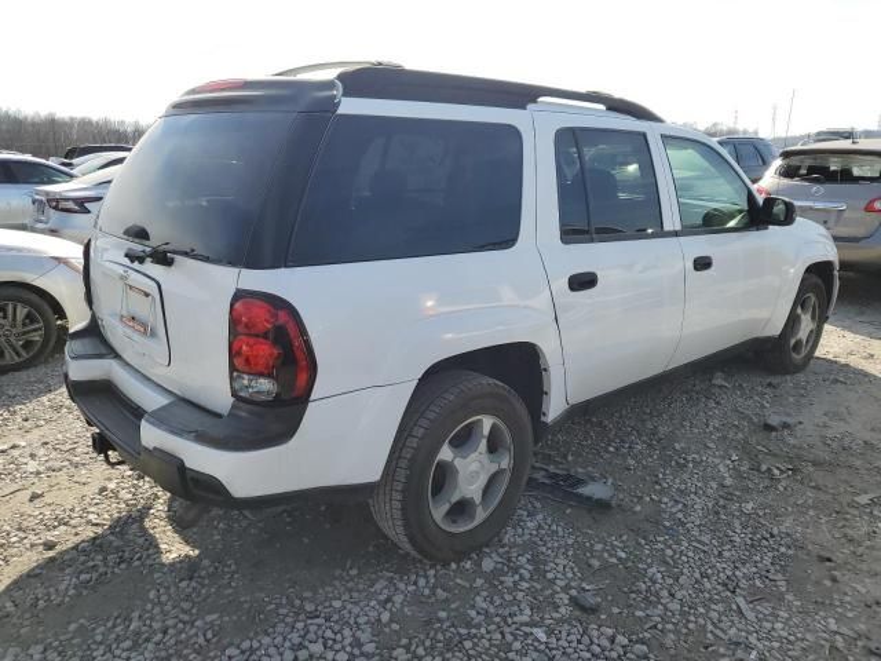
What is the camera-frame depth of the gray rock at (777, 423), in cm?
425.8
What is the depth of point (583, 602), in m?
2.63
